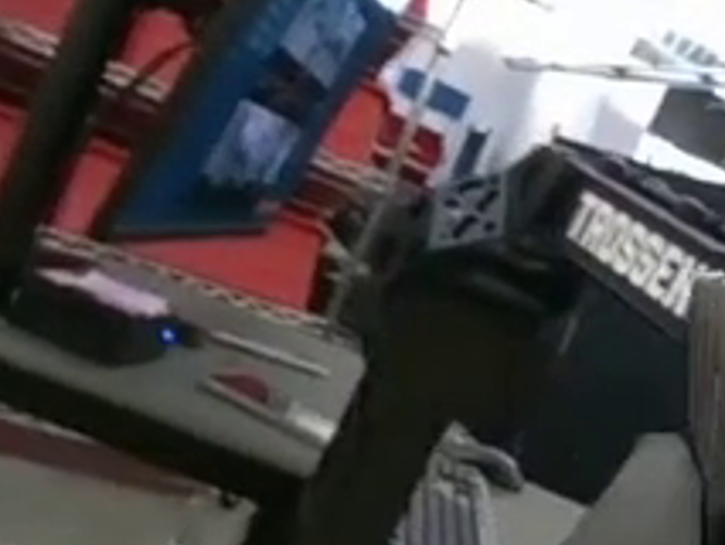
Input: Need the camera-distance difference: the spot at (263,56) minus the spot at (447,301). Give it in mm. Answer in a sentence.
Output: The range offset of the spot at (263,56) beyond the spot at (447,301) is 574 millimeters.
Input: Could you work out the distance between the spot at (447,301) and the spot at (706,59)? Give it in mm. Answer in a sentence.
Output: The estimated distance from the spot at (706,59) to the spot at (447,301) is 4434 millimeters.
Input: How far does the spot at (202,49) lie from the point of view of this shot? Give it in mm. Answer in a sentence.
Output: The depth of the spot at (202,49) is 959 millimeters.
